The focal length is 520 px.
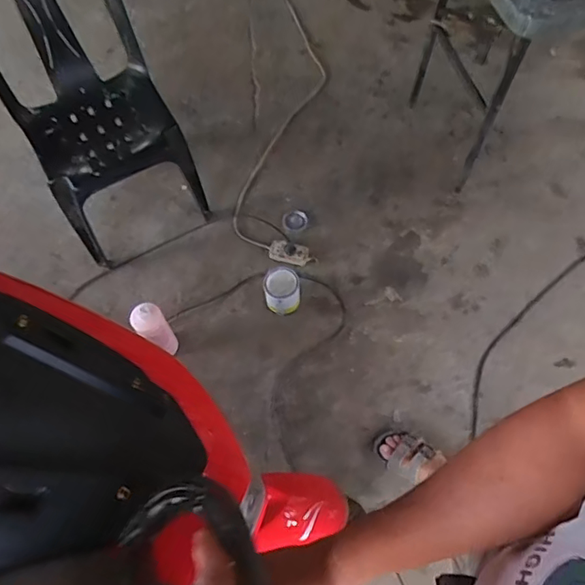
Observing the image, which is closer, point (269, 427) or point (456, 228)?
point (269, 427)

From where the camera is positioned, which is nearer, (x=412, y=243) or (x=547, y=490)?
(x=547, y=490)

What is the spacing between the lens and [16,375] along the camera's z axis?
46.1 centimetres

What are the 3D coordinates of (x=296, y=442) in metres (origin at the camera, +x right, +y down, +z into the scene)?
(0.011, 0.394, 1.375)

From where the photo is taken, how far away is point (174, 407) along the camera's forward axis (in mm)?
595

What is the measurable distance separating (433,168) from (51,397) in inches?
57.53

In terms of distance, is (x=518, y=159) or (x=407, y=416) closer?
(x=407, y=416)

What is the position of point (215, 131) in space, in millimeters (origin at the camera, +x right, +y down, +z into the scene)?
(-263, -546, 1772)

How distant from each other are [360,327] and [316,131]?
26.96 inches

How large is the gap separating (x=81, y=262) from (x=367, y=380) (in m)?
0.931

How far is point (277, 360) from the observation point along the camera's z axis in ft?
4.865

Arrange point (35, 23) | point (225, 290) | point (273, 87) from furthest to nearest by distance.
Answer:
point (273, 87) → point (225, 290) → point (35, 23)

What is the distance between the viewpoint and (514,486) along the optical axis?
0.382 meters

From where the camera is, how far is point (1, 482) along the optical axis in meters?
0.413

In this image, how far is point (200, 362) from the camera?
4.802 ft

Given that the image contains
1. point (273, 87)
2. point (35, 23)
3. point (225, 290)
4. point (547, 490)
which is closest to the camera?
point (547, 490)

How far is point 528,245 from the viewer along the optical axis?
163.4cm

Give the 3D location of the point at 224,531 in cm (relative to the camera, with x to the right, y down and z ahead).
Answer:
(-4.9, 17.4, 38.3)

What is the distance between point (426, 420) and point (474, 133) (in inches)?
36.80

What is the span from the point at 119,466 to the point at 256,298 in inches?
41.26

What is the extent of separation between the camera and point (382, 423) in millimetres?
1385

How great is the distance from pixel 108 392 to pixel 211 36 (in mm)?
1891

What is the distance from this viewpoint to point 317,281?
1.562 m
